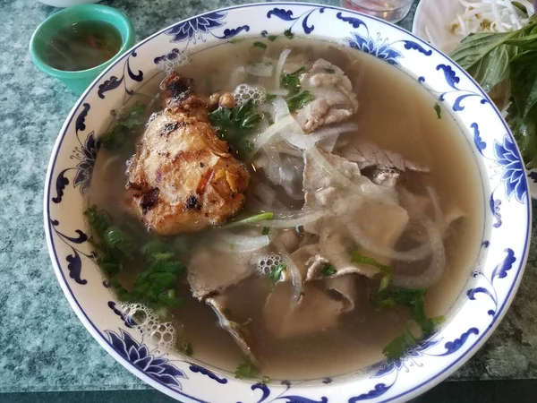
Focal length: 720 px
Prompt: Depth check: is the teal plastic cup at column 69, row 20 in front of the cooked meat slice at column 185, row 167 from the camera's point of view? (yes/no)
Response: no

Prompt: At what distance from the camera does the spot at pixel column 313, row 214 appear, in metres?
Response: 0.372 m

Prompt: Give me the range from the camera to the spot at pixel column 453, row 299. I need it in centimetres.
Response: 35.0 cm

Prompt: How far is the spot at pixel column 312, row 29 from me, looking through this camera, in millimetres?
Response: 425 mm

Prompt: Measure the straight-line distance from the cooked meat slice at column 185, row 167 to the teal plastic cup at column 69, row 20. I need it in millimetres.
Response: 149 mm

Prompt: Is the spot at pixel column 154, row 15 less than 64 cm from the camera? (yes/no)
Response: yes

